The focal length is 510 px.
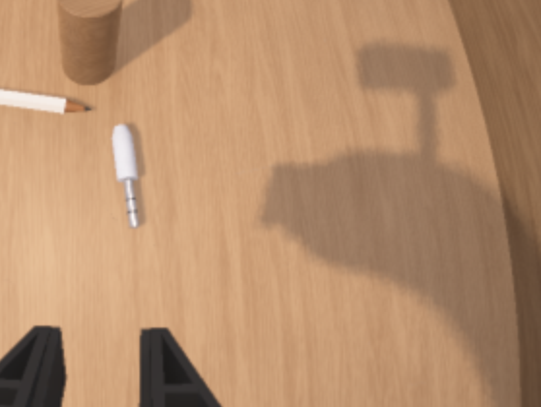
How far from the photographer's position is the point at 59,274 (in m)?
0.272

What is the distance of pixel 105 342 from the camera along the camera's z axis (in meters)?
0.273

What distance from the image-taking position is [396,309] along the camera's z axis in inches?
13.53

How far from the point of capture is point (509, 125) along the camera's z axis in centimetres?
54.3

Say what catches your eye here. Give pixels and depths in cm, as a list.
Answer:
- cylinder (90,22): 23.6 cm
- plug (127,169): 28.8 cm

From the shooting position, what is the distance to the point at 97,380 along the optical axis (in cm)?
26.6

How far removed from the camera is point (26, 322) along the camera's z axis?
259 mm

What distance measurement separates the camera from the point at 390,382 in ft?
1.083
